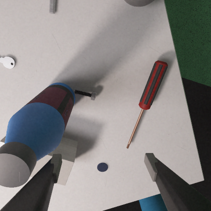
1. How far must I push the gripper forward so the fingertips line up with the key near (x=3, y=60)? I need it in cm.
14.4
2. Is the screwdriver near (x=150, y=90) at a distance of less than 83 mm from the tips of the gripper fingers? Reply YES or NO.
NO
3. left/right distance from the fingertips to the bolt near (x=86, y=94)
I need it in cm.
left 1.8
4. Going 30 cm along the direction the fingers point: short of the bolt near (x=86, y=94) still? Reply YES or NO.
NO
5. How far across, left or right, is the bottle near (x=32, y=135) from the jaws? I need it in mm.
left 58
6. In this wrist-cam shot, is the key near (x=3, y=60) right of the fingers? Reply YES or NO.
NO
